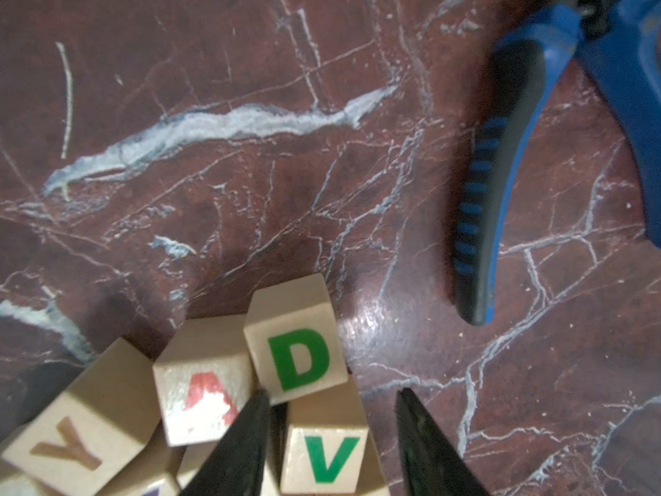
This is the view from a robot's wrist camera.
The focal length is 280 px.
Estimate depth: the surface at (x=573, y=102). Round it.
Estimated at 12 cm.
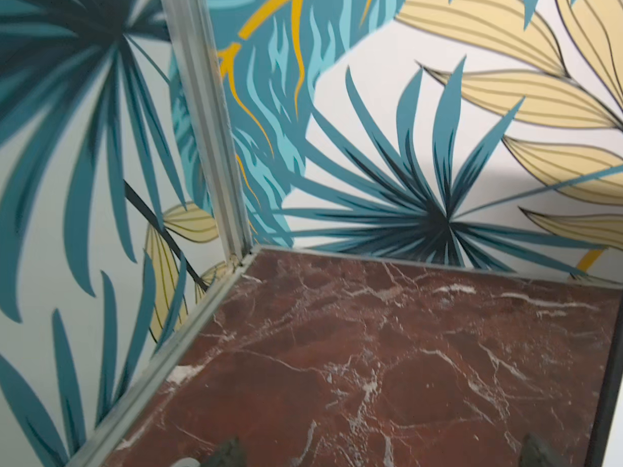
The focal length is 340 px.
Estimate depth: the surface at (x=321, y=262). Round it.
Estimated at 48 cm.
